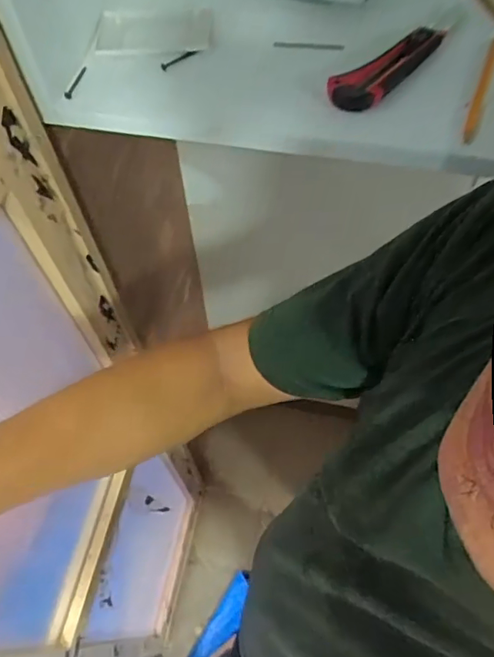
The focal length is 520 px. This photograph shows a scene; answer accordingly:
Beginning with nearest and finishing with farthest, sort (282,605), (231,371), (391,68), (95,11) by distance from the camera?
(282,605) < (231,371) < (391,68) < (95,11)

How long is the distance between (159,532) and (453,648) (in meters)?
1.52

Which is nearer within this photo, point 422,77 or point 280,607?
point 280,607

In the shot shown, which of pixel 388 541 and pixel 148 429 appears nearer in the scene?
pixel 388 541

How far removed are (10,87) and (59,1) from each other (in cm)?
42.8

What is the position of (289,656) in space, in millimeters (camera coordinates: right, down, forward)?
(27, 213, 331)

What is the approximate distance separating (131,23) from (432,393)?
49.4 centimetres

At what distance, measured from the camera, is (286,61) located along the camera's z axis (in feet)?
1.66

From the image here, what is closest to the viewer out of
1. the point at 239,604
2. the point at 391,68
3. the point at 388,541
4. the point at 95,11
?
the point at 388,541

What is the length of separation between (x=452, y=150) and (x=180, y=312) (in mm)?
830

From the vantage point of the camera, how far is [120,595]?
1.49 meters

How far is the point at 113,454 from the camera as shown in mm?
369

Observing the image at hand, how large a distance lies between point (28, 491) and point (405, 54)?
1.577ft

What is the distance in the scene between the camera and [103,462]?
366 millimetres

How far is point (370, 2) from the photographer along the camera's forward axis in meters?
0.53

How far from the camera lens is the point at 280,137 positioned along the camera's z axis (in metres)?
0.47

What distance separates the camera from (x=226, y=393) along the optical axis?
0.41 metres

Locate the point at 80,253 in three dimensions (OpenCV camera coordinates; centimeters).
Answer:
(-20.4, -9.1, 63.0)

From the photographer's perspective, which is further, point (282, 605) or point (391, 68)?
point (391, 68)

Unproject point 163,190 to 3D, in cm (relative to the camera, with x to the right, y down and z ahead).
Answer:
(-14.5, -23.8, 90.2)

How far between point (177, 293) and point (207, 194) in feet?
0.81

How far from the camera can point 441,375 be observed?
0.876 ft

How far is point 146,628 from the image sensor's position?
1.50 m
